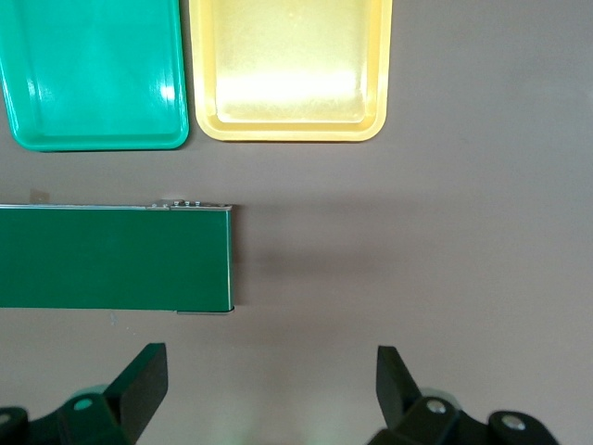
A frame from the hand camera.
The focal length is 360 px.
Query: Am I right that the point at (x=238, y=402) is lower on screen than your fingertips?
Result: yes
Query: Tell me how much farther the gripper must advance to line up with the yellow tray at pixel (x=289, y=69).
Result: 37.5 cm
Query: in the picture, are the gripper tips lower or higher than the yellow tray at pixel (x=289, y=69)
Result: lower
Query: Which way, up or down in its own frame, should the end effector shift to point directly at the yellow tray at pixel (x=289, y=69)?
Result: up
